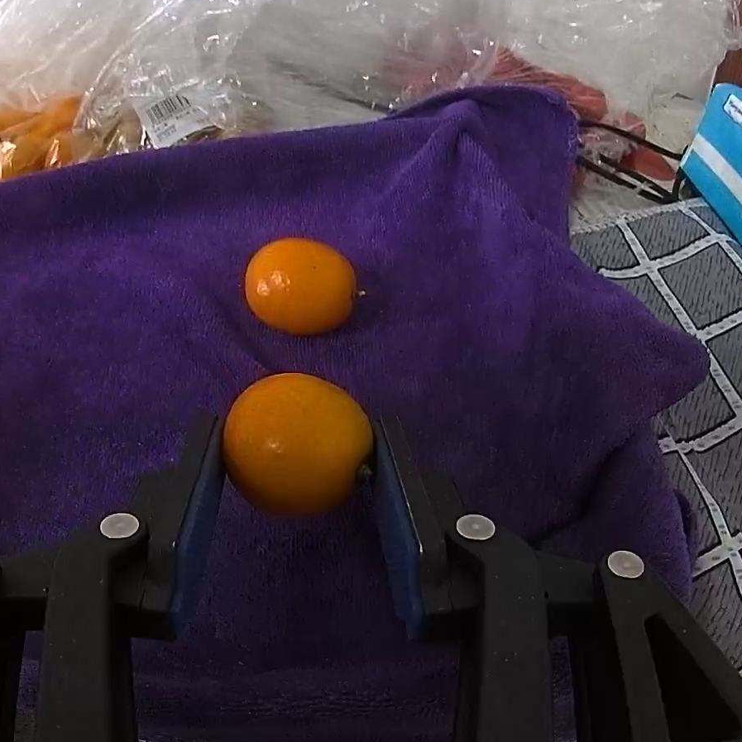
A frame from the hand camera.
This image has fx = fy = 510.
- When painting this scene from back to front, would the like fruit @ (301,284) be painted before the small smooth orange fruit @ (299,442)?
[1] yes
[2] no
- [1] yes
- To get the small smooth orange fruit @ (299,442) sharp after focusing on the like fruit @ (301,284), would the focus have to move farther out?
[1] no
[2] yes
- [1] no
